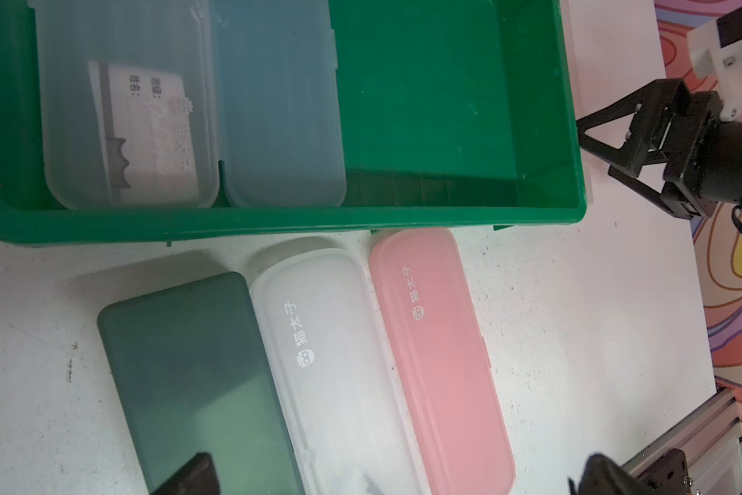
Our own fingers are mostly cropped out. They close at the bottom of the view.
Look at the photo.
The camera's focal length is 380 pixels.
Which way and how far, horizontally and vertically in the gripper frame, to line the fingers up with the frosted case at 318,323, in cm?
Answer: 4.9 cm left; 5.0 cm down
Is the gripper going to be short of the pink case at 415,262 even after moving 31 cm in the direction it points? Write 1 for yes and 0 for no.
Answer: 0
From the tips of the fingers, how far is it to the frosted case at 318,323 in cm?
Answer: approx. 14.9 cm
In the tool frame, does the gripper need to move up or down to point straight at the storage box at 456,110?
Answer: up
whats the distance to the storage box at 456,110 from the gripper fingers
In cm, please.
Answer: approx. 29.9 cm
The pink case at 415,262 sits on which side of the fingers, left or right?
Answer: right
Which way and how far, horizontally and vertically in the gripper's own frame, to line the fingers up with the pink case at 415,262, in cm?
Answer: 1.4 cm right; 3.7 cm down
